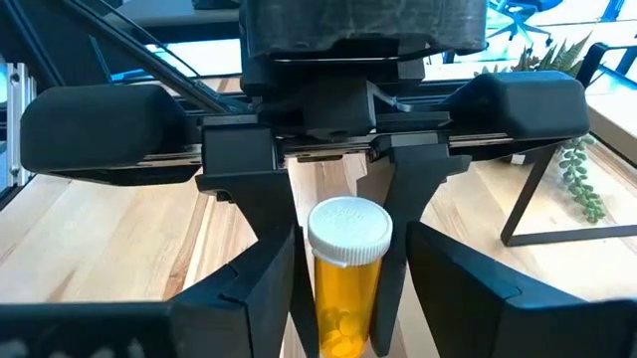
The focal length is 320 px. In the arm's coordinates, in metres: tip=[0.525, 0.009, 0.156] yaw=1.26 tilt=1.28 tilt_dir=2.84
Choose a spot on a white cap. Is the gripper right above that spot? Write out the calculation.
White cap: pixel (349, 229)
Where the gripper would land: (356, 234)
Offset right in the image: about -0.003 m
Offset up in the image: about -0.008 m
Image right, in the arm's axes = (cos(yaw), sin(yaw)) = (cos(1.26), sin(1.26)) = (0.306, 0.952)
Image up, in the arm's axes = (-sin(yaw), cos(yaw)) = (-0.952, 0.306)
Move = offset right * image right + offset up * image up = -0.003 * (0.306, 0.952) + (-0.008) * (-0.952, 0.306) = (0.007, -0.005) m
Goal = tip + move = (0.525, 0.009) + (0.007, -0.005) = (0.532, 0.004) m
Length of the move = sqrt(0.007^2 + (-0.005)^2) = 0.009 m
Lined up (within 0.02 m)? 0.009 < 0.02, so yes
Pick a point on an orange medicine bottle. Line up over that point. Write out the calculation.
Orange medicine bottle: pixel (343, 299)
Where the gripper would land: (356, 234)
Offset right in the image: about -0.005 m
Offset up in the image: about -0.017 m
Image right, in the arm's axes = (cos(yaw), sin(yaw)) = (cos(1.26), sin(1.26)) = (0.306, 0.952)
Image up, in the arm's axes = (-sin(yaw), cos(yaw)) = (-0.952, 0.306)
Move = offset right * image right + offset up * image up = -0.005 * (0.306, 0.952) + (-0.017) * (-0.952, 0.306) = (0.015, -0.010) m
Goal = tip + move = (0.525, 0.009) + (0.015, -0.010) = (0.540, -0.001) m
Length of the move = sqrt(0.015^2 + (-0.010)^2) = 0.018 m
Lined up before moving (within 0.02 m)? 0.018 < 0.02, so yes
